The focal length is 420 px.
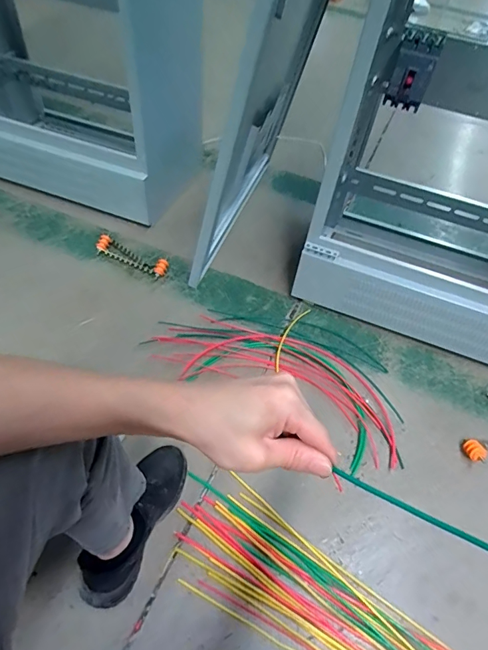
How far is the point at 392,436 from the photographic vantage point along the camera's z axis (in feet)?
3.10

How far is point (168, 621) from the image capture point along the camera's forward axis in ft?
2.29

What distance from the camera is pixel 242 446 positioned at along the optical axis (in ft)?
0.96

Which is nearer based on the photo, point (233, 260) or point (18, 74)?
point (18, 74)

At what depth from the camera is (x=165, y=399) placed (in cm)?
30.4

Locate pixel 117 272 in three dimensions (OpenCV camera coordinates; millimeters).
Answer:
(-350, -144, 1175)

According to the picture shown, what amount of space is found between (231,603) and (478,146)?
1.86m

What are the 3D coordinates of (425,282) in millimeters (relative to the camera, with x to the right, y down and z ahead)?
(442, -103, 1037)

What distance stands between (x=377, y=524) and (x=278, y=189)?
1.13m

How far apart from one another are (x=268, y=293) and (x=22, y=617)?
848mm

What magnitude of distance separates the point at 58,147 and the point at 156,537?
3.049 ft

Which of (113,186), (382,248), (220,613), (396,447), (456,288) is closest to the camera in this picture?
(220,613)

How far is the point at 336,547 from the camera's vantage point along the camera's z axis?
0.80m

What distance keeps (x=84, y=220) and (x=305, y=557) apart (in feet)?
3.44

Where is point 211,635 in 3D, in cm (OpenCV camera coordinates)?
(-5.3, 50.6, 69.3)

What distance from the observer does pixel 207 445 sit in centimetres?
29.5

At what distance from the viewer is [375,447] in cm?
92.4

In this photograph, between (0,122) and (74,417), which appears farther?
(0,122)

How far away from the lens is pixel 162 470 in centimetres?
78.6

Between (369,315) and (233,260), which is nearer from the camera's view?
(369,315)

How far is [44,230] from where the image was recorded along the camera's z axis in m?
1.19

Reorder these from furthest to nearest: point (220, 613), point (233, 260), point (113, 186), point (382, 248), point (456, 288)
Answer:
point (233, 260) > point (382, 248) > point (113, 186) > point (456, 288) > point (220, 613)

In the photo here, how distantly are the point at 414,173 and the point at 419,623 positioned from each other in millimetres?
1606
